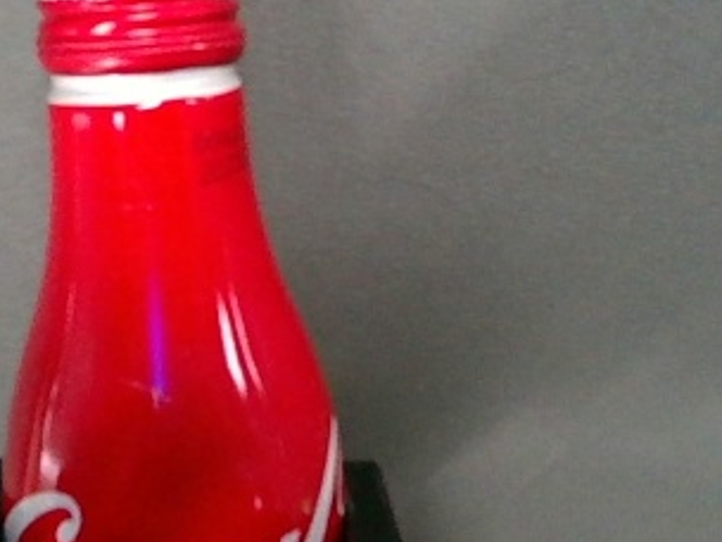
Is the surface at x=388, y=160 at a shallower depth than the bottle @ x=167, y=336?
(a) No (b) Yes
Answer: a
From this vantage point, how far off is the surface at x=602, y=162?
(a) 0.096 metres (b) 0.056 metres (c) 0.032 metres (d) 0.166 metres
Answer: d
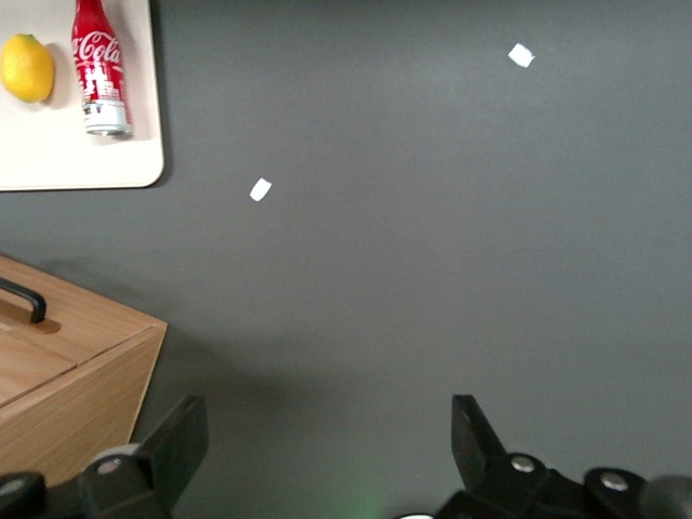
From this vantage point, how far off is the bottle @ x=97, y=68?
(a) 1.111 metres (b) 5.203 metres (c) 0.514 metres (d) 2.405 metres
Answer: c
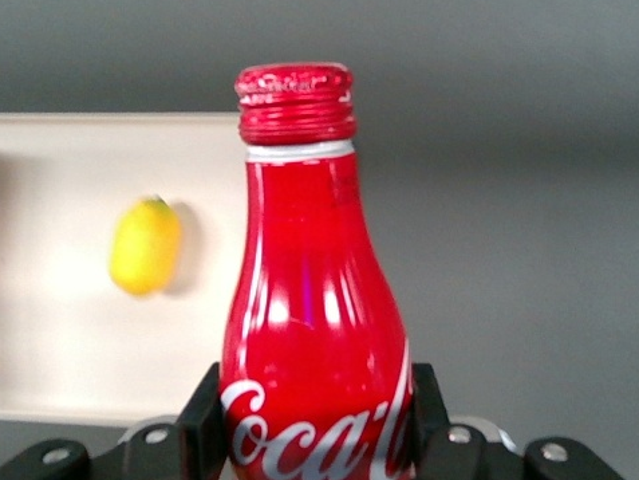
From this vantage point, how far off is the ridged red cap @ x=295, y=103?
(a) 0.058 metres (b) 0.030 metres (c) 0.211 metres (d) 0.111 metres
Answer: d
